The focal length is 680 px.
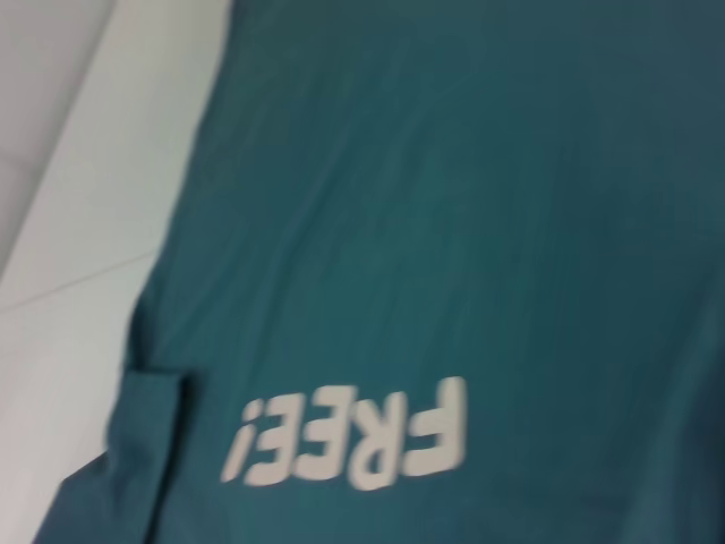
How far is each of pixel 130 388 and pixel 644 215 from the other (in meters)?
0.396

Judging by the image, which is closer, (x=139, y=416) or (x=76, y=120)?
(x=139, y=416)

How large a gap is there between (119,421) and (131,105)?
464mm

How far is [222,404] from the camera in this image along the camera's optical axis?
46.7 cm

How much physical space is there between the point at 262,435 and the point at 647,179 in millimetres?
266

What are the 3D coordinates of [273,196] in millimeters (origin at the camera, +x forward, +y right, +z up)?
(541, -75, 62)

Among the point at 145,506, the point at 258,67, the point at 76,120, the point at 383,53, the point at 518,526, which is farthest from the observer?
the point at 76,120

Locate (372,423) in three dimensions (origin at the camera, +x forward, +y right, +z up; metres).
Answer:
(0.374, 0.002, -0.081)

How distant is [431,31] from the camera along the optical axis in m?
0.495

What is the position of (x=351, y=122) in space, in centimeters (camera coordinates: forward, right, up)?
(51.3, -1.3, 11.4)

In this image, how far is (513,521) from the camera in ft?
0.975

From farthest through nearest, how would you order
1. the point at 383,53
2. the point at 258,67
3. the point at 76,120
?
1. the point at 76,120
2. the point at 258,67
3. the point at 383,53

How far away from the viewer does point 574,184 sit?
0.352 m

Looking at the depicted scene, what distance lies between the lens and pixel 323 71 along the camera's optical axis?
57.2cm

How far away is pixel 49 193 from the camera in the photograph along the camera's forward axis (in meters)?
0.910

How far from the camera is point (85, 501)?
495 millimetres

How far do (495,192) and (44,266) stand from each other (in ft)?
2.004

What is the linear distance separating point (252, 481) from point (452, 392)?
0.148 metres

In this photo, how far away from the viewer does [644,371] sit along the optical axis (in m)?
0.286

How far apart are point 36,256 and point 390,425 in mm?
631

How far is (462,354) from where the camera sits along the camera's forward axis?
1.157 feet

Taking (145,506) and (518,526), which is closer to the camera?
(518,526)
